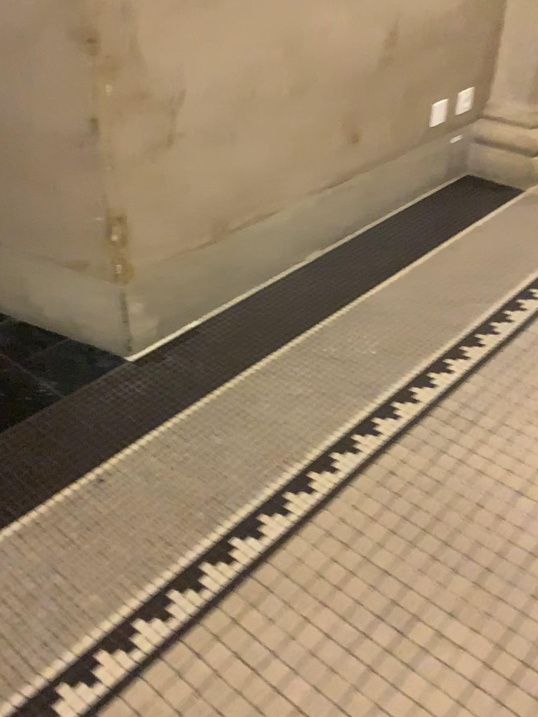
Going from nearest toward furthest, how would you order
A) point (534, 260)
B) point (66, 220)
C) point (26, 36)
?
1. point (26, 36)
2. point (66, 220)
3. point (534, 260)

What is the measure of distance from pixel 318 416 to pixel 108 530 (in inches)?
21.5

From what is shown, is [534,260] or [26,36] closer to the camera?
[26,36]

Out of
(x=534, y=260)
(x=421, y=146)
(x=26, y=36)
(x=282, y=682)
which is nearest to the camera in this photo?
(x=282, y=682)

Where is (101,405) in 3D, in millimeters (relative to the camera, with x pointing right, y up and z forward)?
(-394, -111, 1768)

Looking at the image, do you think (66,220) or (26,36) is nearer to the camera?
(26,36)

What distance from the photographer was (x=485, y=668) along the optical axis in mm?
1260

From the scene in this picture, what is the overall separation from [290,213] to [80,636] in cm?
138

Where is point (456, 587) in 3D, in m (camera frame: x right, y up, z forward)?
(0.33, -0.41, 1.38)

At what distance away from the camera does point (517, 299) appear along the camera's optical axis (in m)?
2.19

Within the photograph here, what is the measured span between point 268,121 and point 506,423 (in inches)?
38.7

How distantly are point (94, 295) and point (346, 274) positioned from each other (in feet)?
2.65

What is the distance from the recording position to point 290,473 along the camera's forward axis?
63.3 inches

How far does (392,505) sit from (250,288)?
35.6 inches

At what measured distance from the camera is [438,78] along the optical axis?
8.57ft

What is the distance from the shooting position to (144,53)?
5.23 feet

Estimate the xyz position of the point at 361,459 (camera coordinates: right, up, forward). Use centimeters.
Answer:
(20, -22, 165)

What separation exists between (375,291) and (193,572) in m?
1.10

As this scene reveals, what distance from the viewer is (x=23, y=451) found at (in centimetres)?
163

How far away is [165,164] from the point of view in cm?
178

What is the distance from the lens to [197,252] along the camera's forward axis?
6.54ft

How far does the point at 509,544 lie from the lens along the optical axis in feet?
4.81
